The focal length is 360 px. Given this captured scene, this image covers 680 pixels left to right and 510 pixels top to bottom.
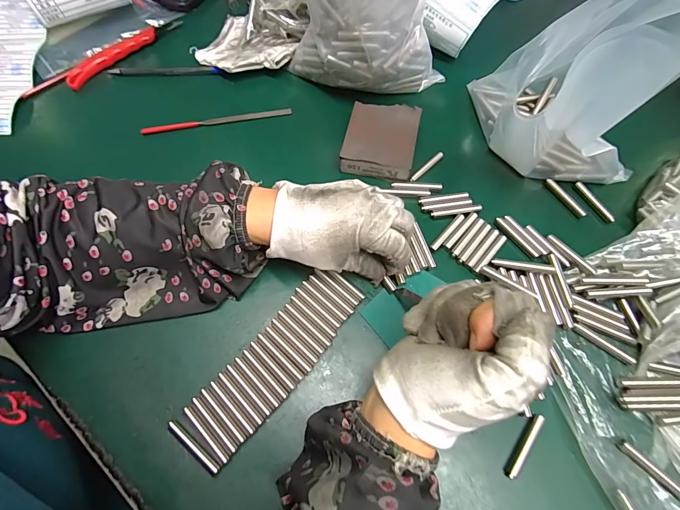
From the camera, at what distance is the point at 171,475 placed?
24.5cm

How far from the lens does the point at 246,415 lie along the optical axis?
0.258 meters

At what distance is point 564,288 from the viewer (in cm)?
29.9

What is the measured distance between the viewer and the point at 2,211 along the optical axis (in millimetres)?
240

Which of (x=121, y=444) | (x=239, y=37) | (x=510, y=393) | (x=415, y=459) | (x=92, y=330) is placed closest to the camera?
(x=510, y=393)

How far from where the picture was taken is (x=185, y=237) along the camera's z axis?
26.0cm

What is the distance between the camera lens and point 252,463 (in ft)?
0.823

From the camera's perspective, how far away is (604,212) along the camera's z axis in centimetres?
34.4

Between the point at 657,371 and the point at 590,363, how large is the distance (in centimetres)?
4.6

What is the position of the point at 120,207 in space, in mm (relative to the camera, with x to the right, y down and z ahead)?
(-159, -34, 261)

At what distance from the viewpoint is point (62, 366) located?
27.6cm

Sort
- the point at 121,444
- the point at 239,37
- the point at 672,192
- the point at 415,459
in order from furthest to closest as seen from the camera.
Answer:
the point at 239,37
the point at 672,192
the point at 121,444
the point at 415,459

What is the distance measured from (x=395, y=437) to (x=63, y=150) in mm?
492

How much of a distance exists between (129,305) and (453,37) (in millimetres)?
427

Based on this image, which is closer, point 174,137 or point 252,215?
point 252,215

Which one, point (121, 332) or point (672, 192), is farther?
point (672, 192)

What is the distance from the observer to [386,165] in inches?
13.51

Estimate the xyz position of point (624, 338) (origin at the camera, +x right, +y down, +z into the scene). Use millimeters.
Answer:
(227, 66, 287)

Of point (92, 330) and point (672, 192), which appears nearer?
point (92, 330)

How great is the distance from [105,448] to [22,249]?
14.8 centimetres

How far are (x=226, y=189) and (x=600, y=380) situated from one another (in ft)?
1.048

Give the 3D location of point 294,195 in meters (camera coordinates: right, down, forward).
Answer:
(-0.034, -0.045, 0.272)

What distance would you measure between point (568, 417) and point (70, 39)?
0.655 m
